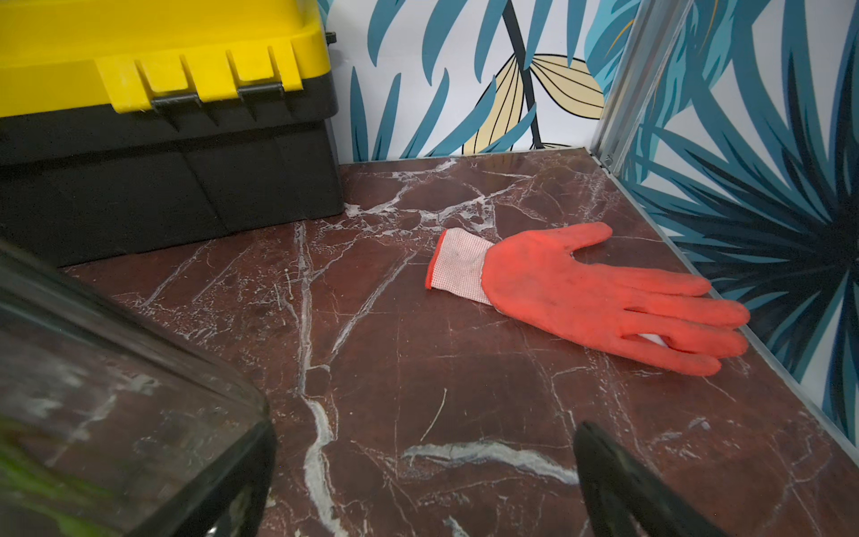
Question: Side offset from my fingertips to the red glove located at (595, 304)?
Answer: right by 13.1 centimetres

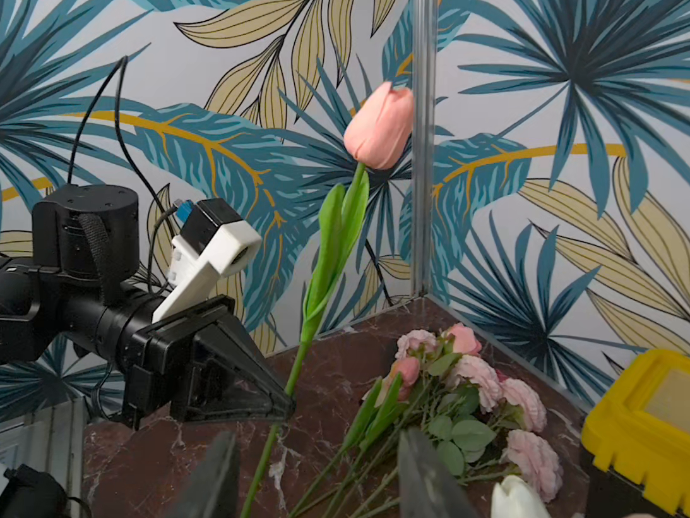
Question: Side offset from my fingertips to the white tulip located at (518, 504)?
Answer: right by 10.7 centimetres

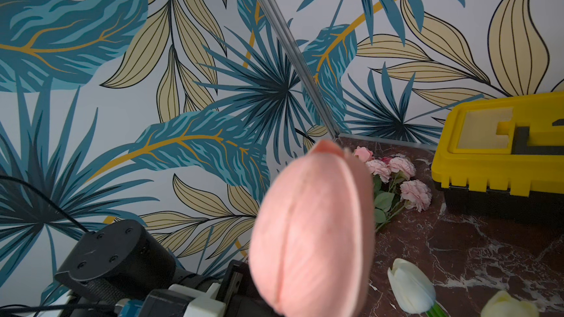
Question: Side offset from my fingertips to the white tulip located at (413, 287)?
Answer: right by 9.3 centimetres

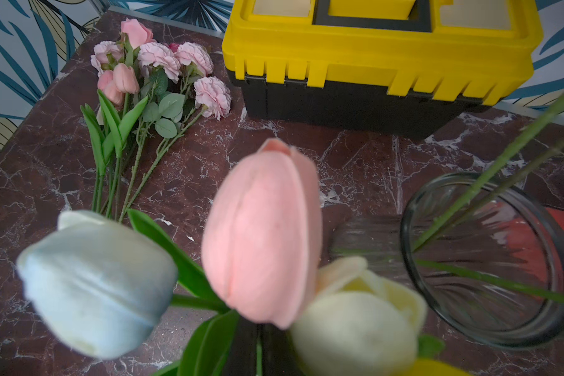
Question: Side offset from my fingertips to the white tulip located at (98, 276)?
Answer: left by 4.5 centimetres

